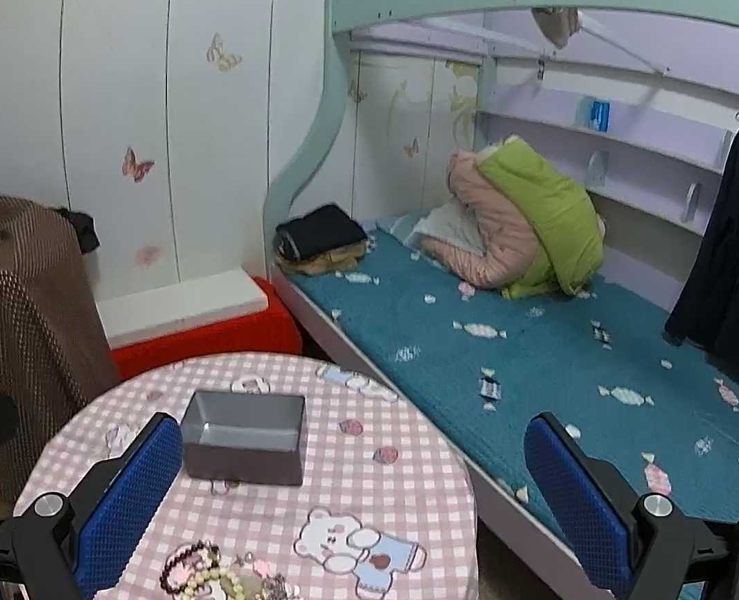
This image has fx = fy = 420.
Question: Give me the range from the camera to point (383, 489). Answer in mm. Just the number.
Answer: 459

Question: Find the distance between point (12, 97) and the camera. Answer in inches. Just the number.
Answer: 36.4

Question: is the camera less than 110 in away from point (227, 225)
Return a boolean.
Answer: true

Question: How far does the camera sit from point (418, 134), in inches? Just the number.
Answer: 74.3

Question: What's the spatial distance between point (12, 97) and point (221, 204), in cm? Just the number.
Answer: 93.4

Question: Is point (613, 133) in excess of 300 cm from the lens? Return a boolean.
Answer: false

